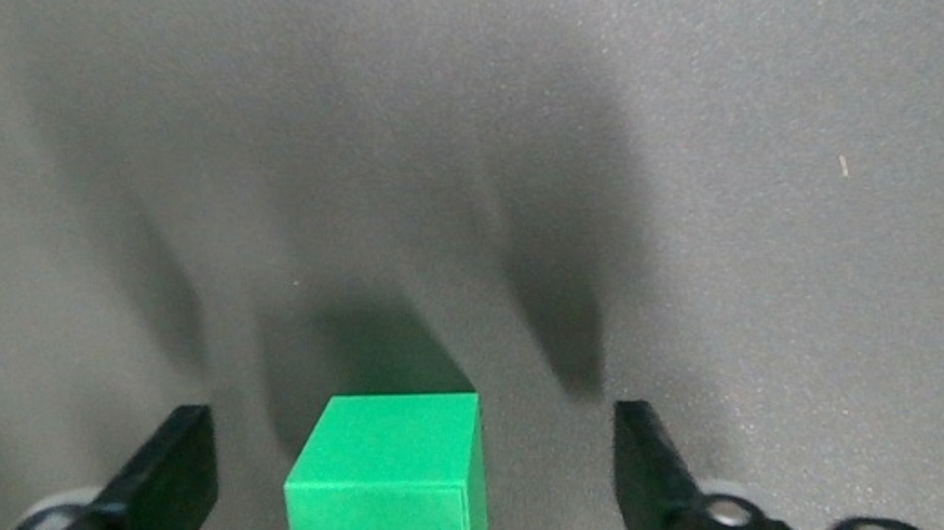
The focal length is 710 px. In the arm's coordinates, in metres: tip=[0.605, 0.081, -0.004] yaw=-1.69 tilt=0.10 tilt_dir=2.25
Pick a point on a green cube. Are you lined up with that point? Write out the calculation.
Green cube: pixel (387, 501)
Spot straight below the gripper: (417, 451)
Offset right in the image ~ 0.000 m
Offset up in the image ~ 0.012 m (measured parallel to the ground, though from here the point appears below the landing spot)
Image right, in the arm's axes = (cos(yaw), sin(yaw)) = (cos(-1.69), sin(-1.69)) = (-0.119, -0.993)
Image up, in the arm's axes = (-sin(yaw), cos(yaw)) = (0.993, -0.119)
Move = offset right * image right + offset up * image up = 0.000 * (-0.119, -0.993) + 0.012 * (0.993, -0.119) = (0.012, -0.001) m
New position = tip + move = (0.605, 0.081) + (0.012, -0.001) = (0.617, 0.080) m
Length of the move = sqrt(0.012**2 + (-0.001)**2) = 0.012 m
Lined up (within 0.02 m)? 0.012 < 0.02, so yes
